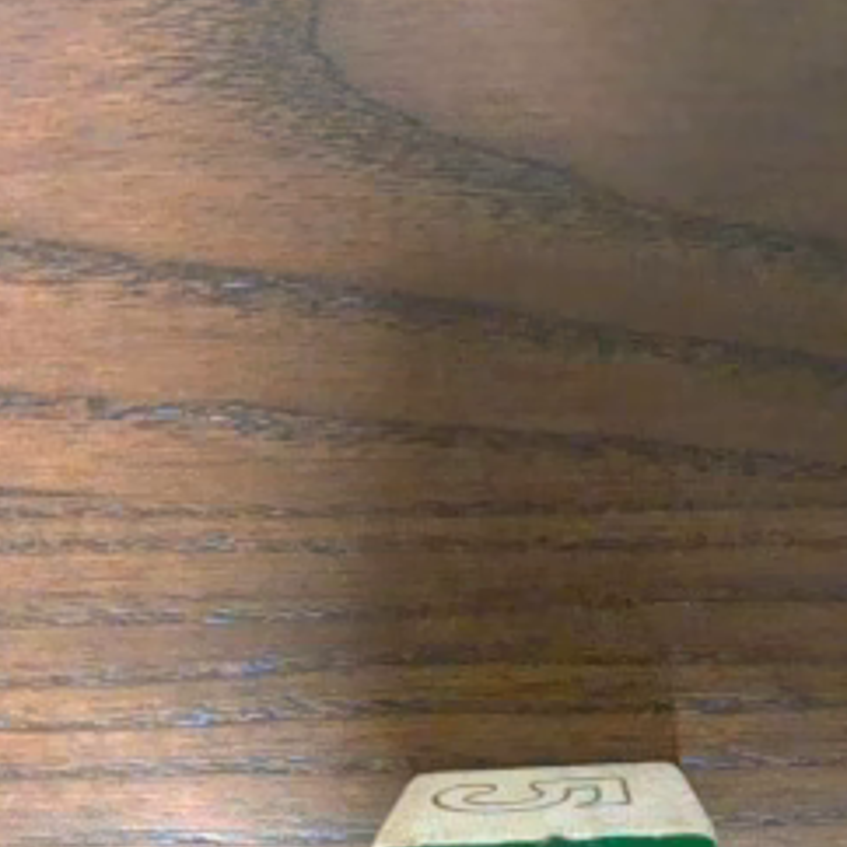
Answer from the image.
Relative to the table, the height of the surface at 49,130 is 0.000 m.
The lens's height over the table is 0.127 m.
